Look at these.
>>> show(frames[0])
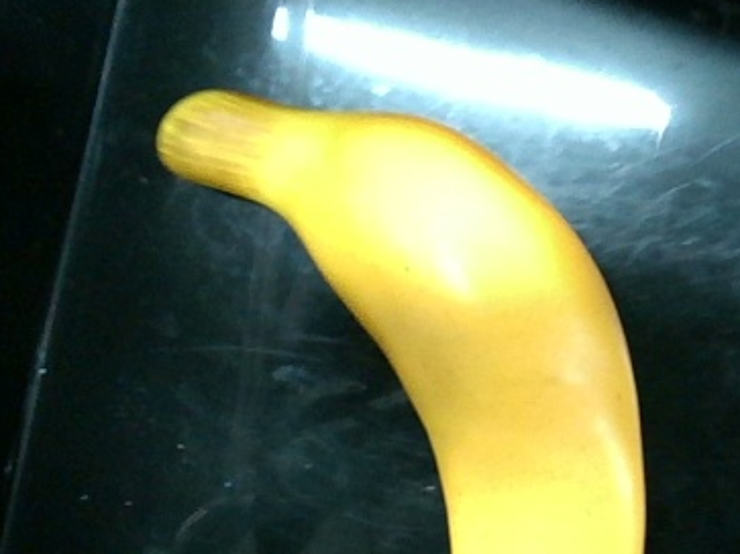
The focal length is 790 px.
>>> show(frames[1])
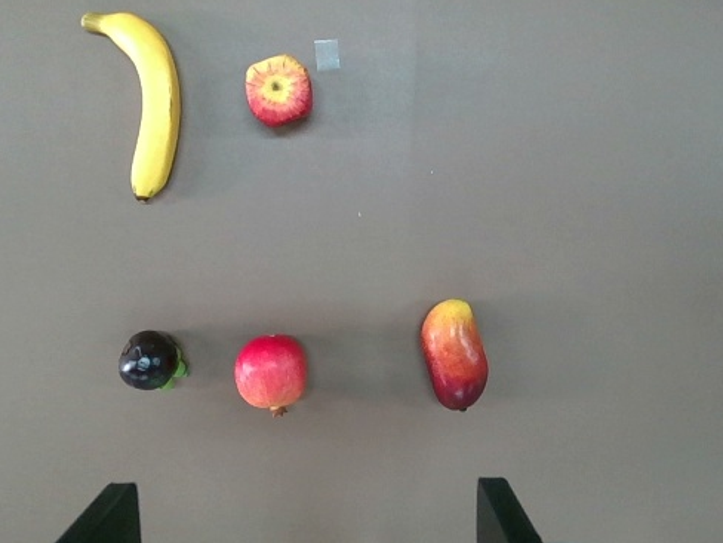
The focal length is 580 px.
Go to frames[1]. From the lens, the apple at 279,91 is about 0.546 meters away.
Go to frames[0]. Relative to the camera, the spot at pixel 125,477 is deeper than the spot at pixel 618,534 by 0.058 meters.
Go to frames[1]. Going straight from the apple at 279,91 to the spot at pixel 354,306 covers 0.241 meters.
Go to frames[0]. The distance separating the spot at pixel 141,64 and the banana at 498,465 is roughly 0.106 meters.
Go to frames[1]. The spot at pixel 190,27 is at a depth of 0.584 meters.
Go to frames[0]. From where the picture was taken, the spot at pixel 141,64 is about 0.165 meters away.
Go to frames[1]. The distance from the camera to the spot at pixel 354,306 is 0.641 meters.
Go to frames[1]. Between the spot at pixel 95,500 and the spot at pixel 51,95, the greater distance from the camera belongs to the spot at pixel 51,95.
